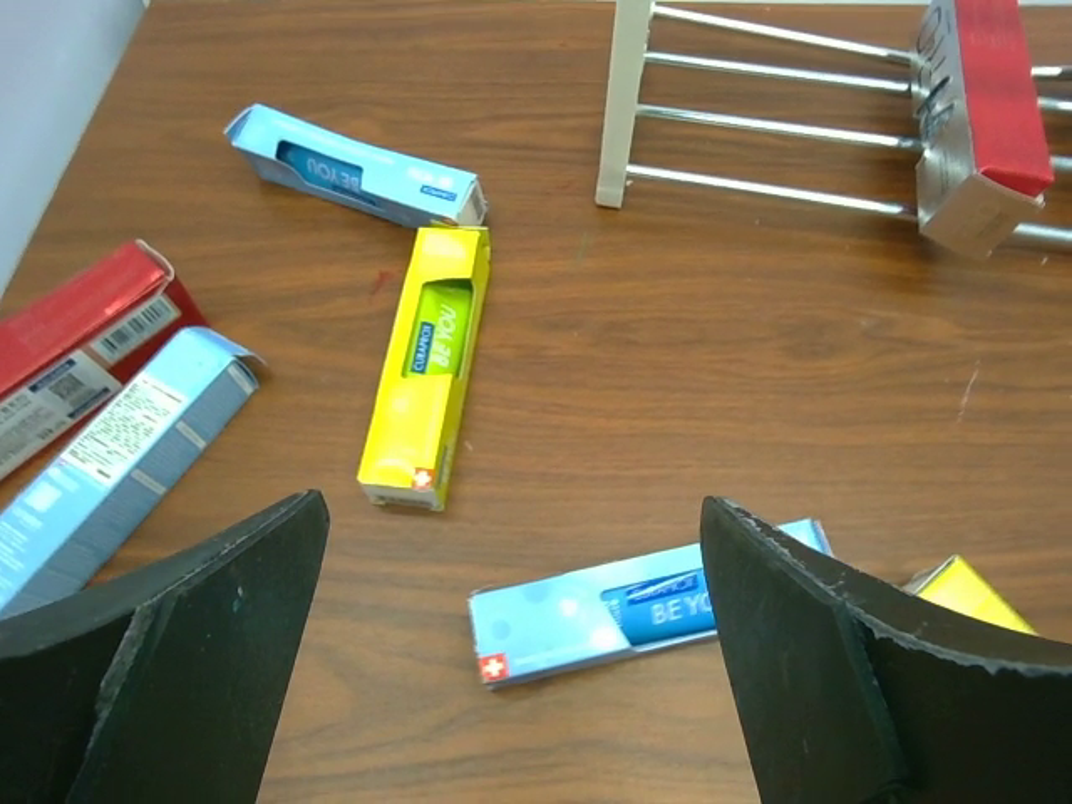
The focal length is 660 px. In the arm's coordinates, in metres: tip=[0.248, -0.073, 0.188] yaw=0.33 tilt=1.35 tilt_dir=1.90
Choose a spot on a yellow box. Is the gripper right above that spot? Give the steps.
Yellow box: at (407, 456)
Going straight down, the gripper lands at: (530, 632)
Error right in the image ≈ -0.059 m
Error up in the image ≈ 0.080 m
Image right, in the arm's axes = (cos(yaw), sin(yaw)) = (cos(0.33), sin(0.33)) = (0.946, 0.324)
Image up, in the arm's axes = (-sin(yaw), cos(yaw)) = (-0.324, 0.946)
Move = error right * image right + error up * image up = -0.059 * (0.946, 0.324) + 0.080 * (-0.324, 0.946) = (-0.082, 0.057) m
Target = tip + move = (0.248, -0.073) + (-0.082, 0.057) = (0.166, -0.016) m
Length of the move = sqrt((-0.082)^2 + 0.057^2) = 0.100 m
Lined up (within 0.02 m)? 0.100 >= 0.02, so no
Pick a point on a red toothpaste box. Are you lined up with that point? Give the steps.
Red toothpaste box: at (84, 339)
Going straight down, the gripper lands at: (530, 632)
Error right in the image ≈ -0.228 m
Error up in the image ≈ 0.142 m
Image right, in the arm's axes = (cos(yaw), sin(yaw)) = (cos(0.33), sin(0.33)) = (0.946, 0.324)
Image up, in the arm's axes = (-sin(yaw), cos(yaw)) = (-0.324, 0.946)
Move = error right * image right + error up * image up = -0.228 * (0.946, 0.324) + 0.142 * (-0.324, 0.946) = (-0.262, 0.060) m
Target = tip + move = (0.248, -0.073) + (-0.262, 0.060) = (-0.014, -0.013) m
Length of the move = sqrt((-0.262)^2 + 0.060^2) = 0.269 m
Lined up (within 0.02 m)? 0.269 >= 0.02, so no
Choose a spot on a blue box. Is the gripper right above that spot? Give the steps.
Blue box: at (72, 518)
Going straight down, the gripper lands at: (530, 632)
Error right in the image ≈ -0.213 m
Error up in the image ≈ 0.051 m
Image right, in the arm's axes = (cos(yaw), sin(yaw)) = (cos(0.33), sin(0.33)) = (0.946, 0.324)
Image up, in the arm's axes = (-sin(yaw), cos(yaw)) = (-0.324, 0.946)
Move = error right * image right + error up * image up = -0.213 * (0.946, 0.324) + 0.051 * (-0.324, 0.946) = (-0.218, -0.021) m
Target = tip + move = (0.248, -0.073) + (-0.218, -0.021) = (0.030, -0.094) m
Length of the move = sqrt((-0.218)^2 + (-0.021)^2) = 0.219 m
Lined up (within 0.02 m)? 0.219 >= 0.02, so no
